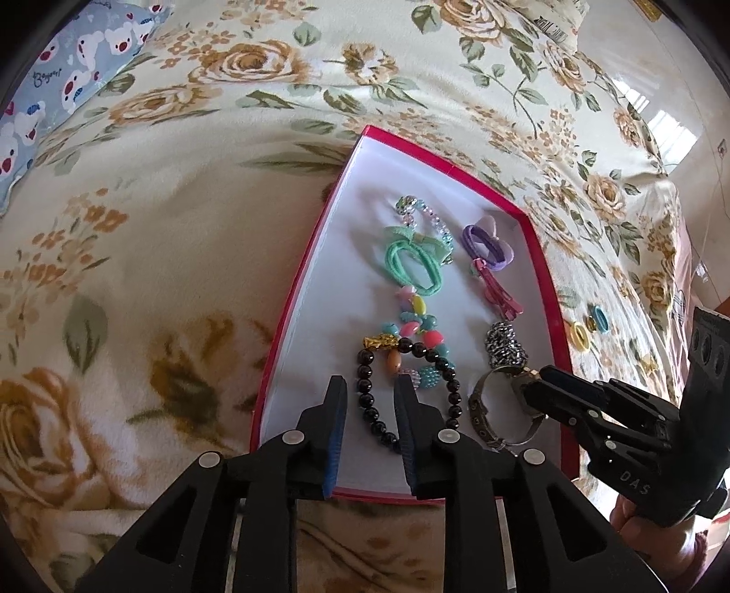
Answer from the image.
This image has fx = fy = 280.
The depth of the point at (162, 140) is 0.18 meters.
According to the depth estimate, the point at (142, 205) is 0.15 meters from the camera.
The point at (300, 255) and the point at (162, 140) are 0.22 meters apart.
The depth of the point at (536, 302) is 0.24 meters.
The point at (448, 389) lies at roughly 0.15 meters from the camera.
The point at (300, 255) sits 0.16 meters from the camera.
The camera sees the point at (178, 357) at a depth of 0.12 meters.
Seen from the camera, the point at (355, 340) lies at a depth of 0.15 meters.
